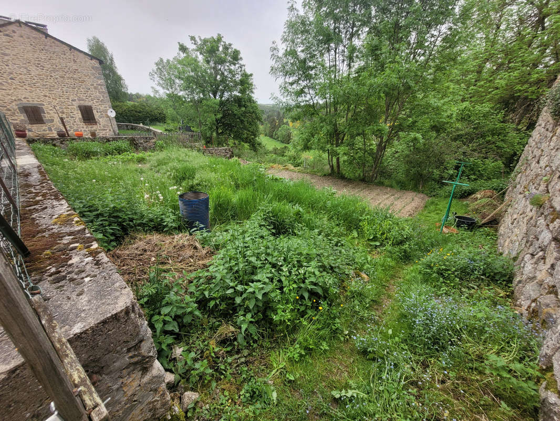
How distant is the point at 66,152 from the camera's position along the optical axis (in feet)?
25.8

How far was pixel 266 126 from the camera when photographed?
114 ft

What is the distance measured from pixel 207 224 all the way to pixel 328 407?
2814 millimetres

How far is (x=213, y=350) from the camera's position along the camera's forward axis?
1703 millimetres

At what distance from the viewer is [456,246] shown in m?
3.55

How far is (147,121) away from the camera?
25266 millimetres

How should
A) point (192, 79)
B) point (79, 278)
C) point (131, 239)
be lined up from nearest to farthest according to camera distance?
point (79, 278)
point (131, 239)
point (192, 79)

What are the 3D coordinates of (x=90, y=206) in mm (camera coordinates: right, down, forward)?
(-2523, -59, 2609)

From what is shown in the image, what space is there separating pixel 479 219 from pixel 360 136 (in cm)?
565

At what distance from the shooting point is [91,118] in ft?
40.8

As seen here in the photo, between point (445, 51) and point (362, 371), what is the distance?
31.8ft

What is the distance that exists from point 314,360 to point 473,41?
12.4 m

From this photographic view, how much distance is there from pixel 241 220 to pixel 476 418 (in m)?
3.54

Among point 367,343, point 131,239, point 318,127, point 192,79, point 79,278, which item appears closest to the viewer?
point 79,278

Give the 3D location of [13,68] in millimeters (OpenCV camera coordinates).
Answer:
(-13636, -7268, 10047)

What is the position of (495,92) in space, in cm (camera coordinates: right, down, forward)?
(785, -431, 717)

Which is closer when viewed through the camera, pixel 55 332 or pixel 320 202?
pixel 55 332

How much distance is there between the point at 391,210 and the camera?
6016mm

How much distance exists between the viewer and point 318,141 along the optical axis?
30.1 ft

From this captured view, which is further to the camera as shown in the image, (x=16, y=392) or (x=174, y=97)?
(x=174, y=97)

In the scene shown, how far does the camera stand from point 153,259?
2324 millimetres

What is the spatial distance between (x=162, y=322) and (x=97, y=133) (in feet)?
55.0
